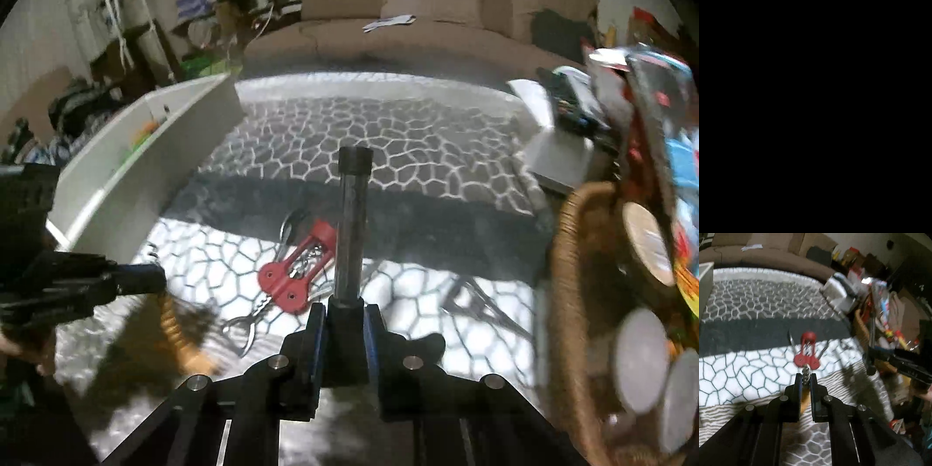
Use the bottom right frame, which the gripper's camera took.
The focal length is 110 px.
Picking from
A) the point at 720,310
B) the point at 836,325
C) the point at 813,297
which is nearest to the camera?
the point at 720,310

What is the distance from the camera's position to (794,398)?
7.6 cm

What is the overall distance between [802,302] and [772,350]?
9.62 inches

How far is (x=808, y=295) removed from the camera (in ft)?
1.441

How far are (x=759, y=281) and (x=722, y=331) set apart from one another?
28.2 cm

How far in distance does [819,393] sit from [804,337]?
0.634 ft

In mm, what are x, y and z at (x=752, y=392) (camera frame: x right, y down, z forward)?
(-110, 77, 160)

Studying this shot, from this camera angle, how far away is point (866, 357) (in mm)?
211

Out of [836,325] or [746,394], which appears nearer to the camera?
[746,394]

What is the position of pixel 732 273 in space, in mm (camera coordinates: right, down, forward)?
(-350, -331, 291)

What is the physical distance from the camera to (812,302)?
41.9 centimetres

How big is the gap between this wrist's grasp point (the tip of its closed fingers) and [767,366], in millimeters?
109

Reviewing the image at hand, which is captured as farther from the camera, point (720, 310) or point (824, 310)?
point (824, 310)

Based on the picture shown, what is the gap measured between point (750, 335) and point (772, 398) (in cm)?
14.6

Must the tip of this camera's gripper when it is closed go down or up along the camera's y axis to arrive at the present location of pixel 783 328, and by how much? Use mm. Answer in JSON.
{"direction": "up", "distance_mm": 89}

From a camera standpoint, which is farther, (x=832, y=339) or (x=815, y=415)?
(x=832, y=339)

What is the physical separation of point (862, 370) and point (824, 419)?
32.2 cm

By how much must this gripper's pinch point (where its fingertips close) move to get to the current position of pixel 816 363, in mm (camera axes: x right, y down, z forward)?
(15, -1, 125)

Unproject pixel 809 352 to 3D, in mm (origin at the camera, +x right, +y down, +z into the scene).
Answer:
(-16, 8, 275)

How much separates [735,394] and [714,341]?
12.2 centimetres

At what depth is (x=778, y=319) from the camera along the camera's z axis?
0.282 metres

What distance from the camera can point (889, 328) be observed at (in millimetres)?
438

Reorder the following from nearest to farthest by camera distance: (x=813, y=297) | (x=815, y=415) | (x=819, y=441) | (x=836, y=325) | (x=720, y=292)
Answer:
(x=815, y=415)
(x=819, y=441)
(x=720, y=292)
(x=836, y=325)
(x=813, y=297)

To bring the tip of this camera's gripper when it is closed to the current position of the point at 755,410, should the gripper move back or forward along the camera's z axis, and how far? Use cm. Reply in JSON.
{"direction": "back", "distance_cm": 7.4}

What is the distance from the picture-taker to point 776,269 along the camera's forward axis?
2.558ft

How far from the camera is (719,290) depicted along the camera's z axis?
22.2 centimetres

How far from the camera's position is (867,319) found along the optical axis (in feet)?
1.422
